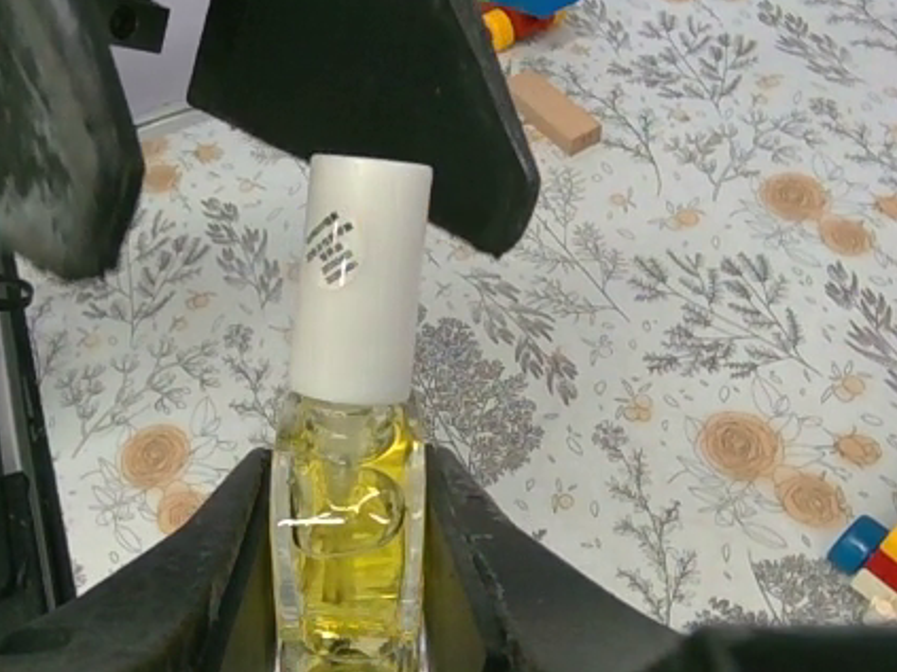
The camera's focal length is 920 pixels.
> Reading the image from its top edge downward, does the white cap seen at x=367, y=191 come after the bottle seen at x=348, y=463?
no
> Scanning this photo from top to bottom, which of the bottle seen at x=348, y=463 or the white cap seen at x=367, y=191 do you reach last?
the bottle
